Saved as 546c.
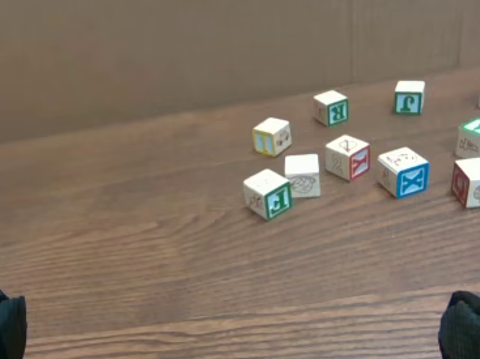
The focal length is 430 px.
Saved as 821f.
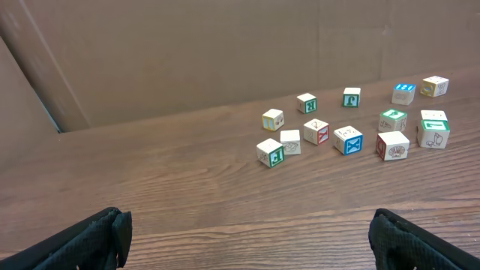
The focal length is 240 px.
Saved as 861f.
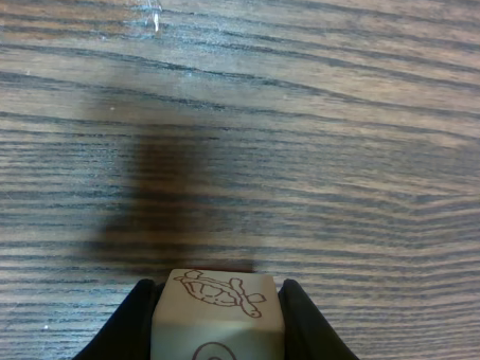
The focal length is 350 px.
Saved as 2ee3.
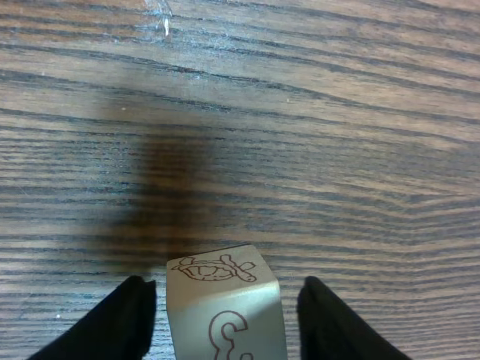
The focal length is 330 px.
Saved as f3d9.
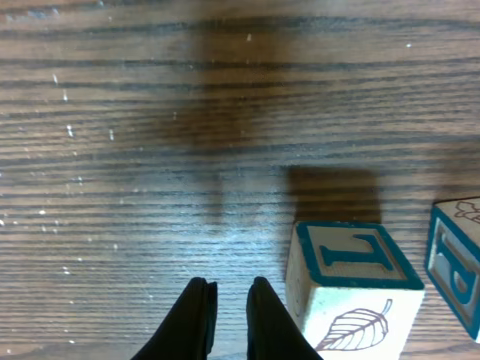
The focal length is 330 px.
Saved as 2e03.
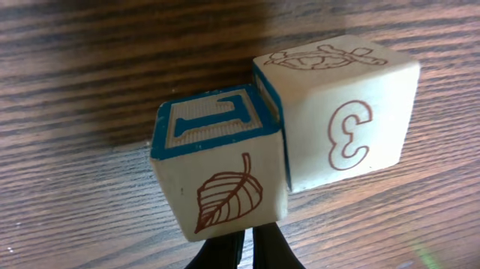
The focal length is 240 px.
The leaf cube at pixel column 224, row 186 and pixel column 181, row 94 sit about 34 mm from each other.
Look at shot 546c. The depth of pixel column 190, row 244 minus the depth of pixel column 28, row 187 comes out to -132 mm.
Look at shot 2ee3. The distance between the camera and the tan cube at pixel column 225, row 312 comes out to 84 mm.
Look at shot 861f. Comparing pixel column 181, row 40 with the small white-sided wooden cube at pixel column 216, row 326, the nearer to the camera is the small white-sided wooden cube at pixel column 216, row 326.
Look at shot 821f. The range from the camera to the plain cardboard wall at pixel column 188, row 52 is 586 mm.
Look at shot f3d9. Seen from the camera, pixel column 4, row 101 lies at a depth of 92 mm.
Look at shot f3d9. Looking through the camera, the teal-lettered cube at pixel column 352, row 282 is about 87 mm away.
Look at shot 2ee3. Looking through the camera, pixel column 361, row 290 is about 128 mm away.
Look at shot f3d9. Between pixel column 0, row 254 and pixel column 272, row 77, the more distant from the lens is pixel column 0, row 254.
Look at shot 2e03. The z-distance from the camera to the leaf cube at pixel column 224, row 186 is 58 mm.
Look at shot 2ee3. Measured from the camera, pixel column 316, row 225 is 119 mm away.
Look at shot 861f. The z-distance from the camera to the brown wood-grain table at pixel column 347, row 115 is 116 mm.
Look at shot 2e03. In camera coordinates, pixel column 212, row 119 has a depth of 62 mm.
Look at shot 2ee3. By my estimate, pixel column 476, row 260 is 137 mm from the camera.
